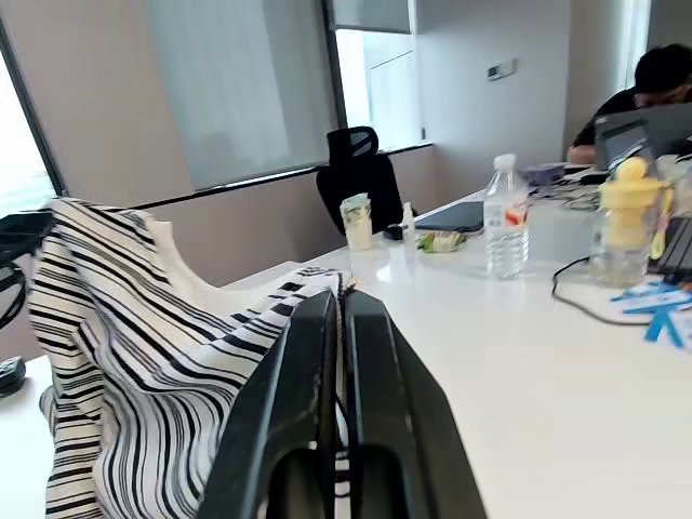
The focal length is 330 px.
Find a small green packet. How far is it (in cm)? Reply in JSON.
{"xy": [436, 242], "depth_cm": 80.9}
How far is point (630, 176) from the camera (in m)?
0.484
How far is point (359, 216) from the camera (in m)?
0.902
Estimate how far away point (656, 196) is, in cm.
47.3
